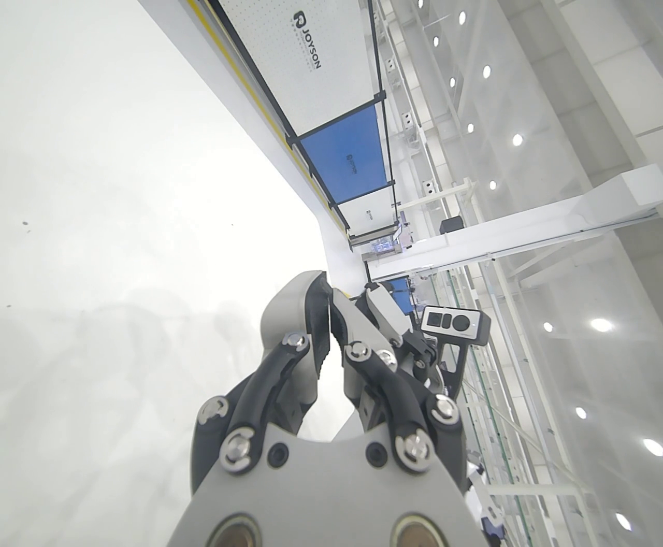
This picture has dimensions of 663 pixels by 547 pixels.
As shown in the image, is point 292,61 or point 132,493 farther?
point 292,61

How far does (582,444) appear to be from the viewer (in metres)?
3.10

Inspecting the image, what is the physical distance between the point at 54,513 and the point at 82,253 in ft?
0.49

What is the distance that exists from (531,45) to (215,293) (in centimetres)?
445.4

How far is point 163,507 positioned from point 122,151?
0.29 m

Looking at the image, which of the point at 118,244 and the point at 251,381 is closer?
the point at 251,381

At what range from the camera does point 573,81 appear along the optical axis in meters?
2.38

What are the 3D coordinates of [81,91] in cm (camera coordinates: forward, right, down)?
(17.6, -18.3, -14.0)

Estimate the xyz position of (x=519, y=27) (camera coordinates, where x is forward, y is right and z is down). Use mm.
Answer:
(2780, 2380, -2981)

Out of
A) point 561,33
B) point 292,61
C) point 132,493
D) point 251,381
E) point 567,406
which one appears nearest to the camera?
point 251,381

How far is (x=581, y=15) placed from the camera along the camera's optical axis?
217.7 centimetres

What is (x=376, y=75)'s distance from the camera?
58.90 inches

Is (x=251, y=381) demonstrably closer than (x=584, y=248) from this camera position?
Yes

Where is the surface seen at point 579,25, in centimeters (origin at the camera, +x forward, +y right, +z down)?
(218.1, 244.2, -236.3)

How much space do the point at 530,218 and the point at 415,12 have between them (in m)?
4.48

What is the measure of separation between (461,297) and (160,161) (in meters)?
4.93

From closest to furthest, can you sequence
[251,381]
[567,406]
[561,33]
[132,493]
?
[251,381], [132,493], [561,33], [567,406]

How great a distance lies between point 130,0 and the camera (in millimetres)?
233

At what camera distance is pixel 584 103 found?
2.33 meters

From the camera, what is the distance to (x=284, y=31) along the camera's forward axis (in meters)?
1.23

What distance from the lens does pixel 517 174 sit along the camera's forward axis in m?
3.19

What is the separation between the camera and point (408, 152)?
415.6 centimetres

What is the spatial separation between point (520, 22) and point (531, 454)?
6.18 metres
